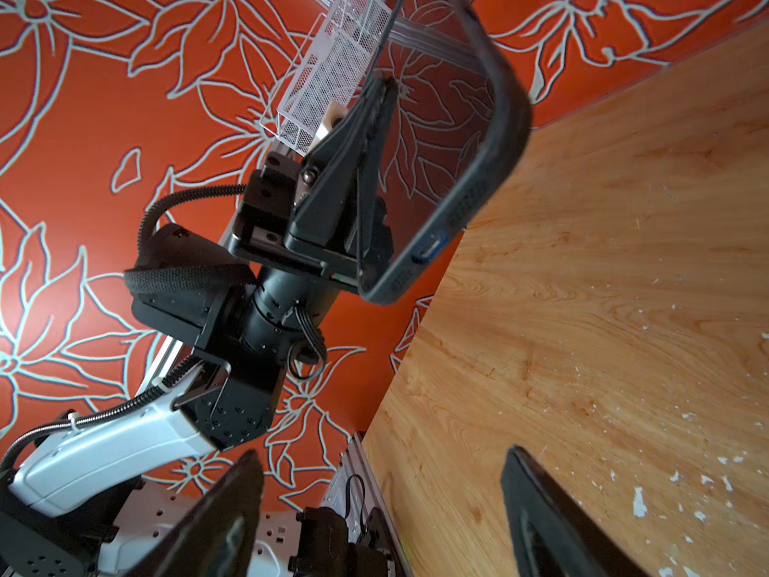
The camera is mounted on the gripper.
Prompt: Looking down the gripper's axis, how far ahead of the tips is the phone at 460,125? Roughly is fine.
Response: 1 in

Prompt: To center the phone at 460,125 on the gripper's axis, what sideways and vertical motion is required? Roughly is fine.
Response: right 1 in; up 3 in

